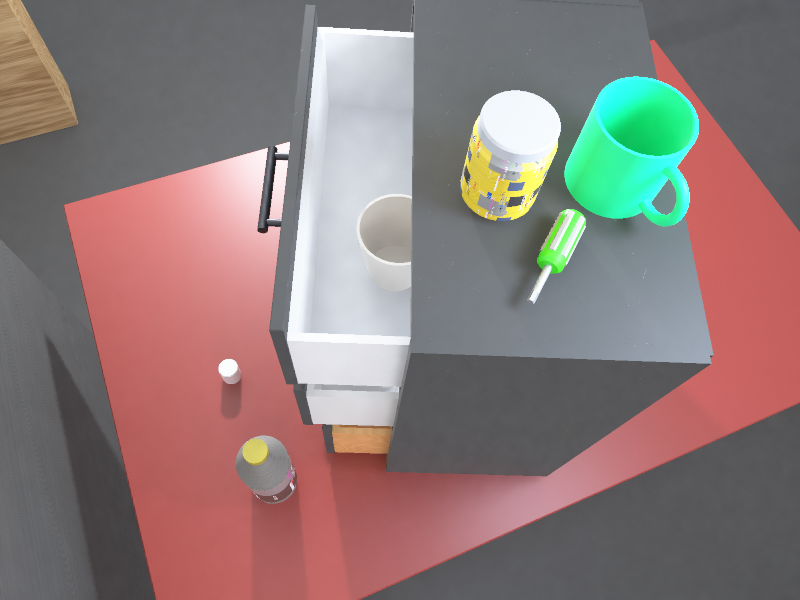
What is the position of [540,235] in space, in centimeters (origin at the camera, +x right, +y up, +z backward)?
(12.5, 5.8, -57.8)

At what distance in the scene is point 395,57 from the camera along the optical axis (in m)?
0.761

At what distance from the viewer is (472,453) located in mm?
859

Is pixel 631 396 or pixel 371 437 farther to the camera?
pixel 371 437

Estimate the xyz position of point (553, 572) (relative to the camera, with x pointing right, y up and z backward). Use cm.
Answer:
(38.7, -68.7, -163.2)

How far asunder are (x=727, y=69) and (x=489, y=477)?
6.956 feet

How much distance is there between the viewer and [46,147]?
6.852ft

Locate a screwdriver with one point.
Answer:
(558, 247)

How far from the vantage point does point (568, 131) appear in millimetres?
631

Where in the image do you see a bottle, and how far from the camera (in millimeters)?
[266, 469], 810 millimeters

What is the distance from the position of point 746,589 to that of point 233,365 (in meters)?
1.449

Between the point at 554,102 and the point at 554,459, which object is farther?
the point at 554,459

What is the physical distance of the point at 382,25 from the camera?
2409 mm

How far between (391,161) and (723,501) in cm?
146.2

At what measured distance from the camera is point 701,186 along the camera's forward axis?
125.4 cm

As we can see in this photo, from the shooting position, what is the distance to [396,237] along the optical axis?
2.415 feet

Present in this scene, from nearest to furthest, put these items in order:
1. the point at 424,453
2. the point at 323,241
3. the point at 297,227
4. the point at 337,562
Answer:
1. the point at 297,227
2. the point at 323,241
3. the point at 424,453
4. the point at 337,562

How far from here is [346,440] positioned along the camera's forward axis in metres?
0.909

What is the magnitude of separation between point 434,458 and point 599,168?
1.616ft
